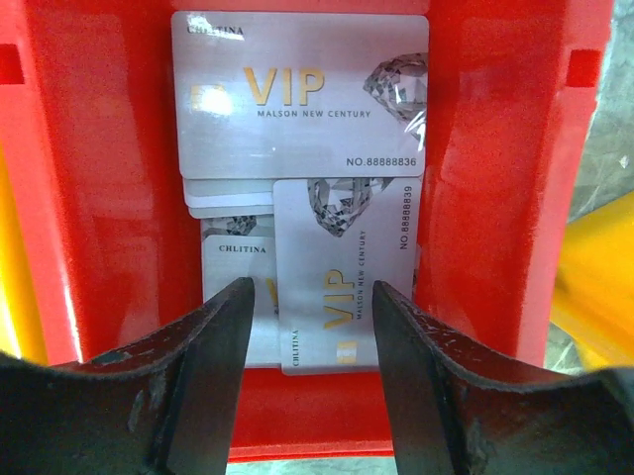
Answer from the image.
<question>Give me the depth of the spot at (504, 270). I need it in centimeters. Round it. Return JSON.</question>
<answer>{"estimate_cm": 10}</answer>
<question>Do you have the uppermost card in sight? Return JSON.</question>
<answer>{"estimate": true}</answer>
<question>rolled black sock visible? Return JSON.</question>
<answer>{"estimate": false}</answer>
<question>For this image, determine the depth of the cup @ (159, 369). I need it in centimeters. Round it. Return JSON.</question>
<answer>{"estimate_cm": null}</answer>
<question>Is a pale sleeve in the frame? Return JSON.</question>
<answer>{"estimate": false}</answer>
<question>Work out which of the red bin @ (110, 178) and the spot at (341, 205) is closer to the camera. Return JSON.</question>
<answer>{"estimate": "red bin @ (110, 178)"}</answer>
